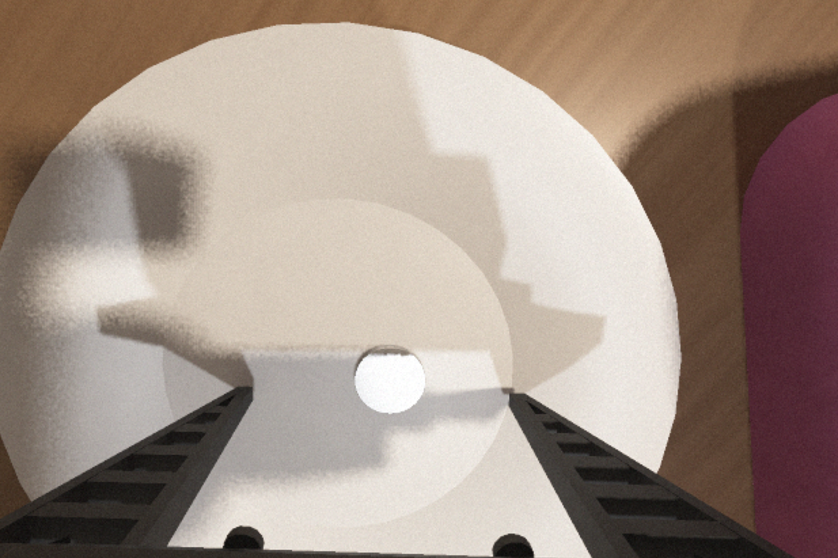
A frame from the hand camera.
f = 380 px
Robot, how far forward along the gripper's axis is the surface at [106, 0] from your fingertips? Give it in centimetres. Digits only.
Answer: 0.7
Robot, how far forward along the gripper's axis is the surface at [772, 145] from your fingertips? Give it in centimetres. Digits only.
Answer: 0.9
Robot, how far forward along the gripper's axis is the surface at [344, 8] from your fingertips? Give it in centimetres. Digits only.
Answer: 0.8
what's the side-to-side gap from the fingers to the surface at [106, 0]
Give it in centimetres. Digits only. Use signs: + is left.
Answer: 7.2
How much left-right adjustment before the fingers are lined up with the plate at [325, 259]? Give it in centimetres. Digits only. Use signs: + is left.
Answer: 1.5
